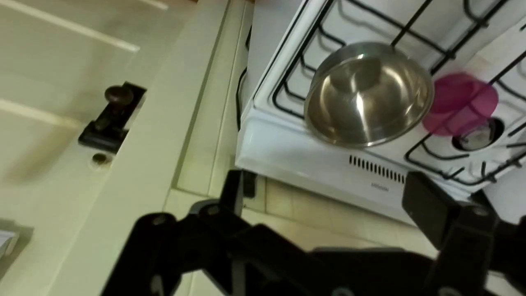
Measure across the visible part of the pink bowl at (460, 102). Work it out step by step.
Real size ~ 10.5 cm
Opposite edges: (452, 136), (472, 75)
Apparent size = sqrt((472 - 452)**2 + (136 - 75)**2) = 64 px
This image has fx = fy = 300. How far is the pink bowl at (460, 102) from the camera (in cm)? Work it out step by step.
Depth = focal length * real size / apparent size = 300 * 10.5 / 64 = 49.2 cm
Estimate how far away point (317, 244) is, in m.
0.60
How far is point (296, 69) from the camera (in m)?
0.53
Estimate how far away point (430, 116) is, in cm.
54.7
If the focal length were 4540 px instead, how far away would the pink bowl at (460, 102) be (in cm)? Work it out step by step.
Depth = focal length * real size / apparent size = 4540 * 10.5 / 64 = 744.8 cm
